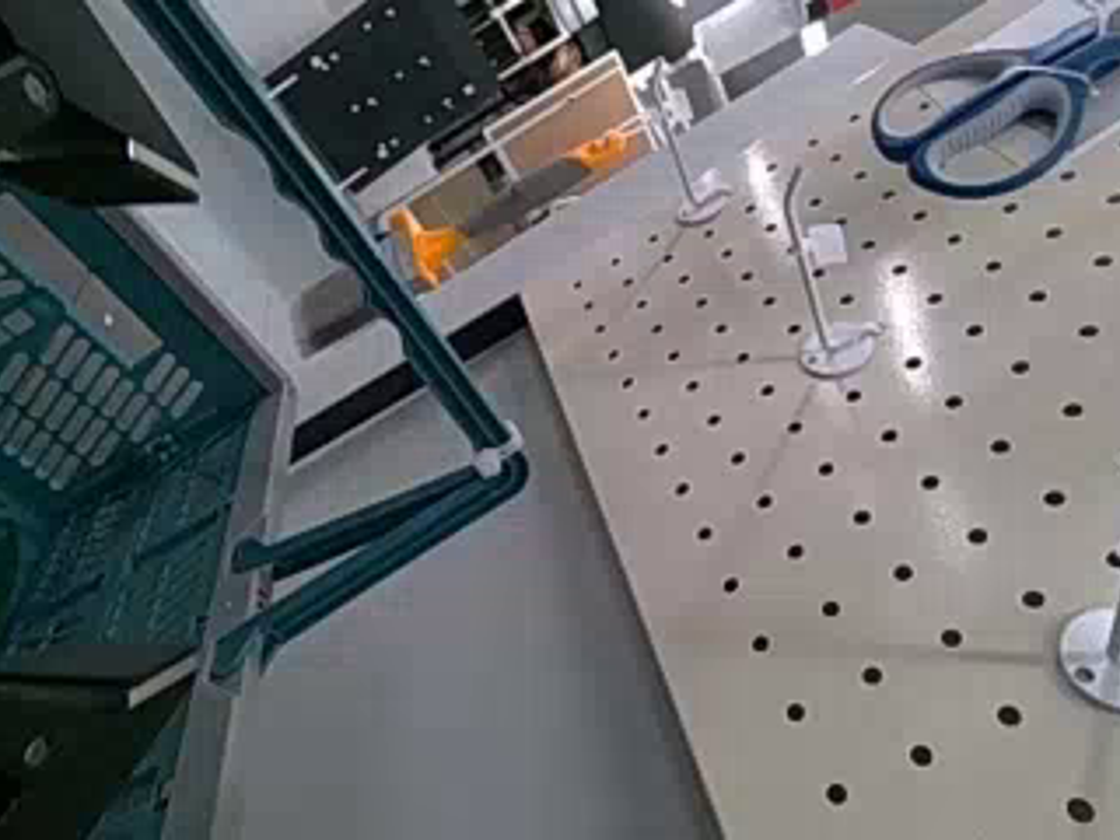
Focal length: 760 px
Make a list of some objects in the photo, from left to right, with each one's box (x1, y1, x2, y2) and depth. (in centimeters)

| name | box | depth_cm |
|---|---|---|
| black pegboard panel | [270, 0, 500, 182] | 425.8 |
| white metal hook | [784, 164, 882, 378] | 35.6 |

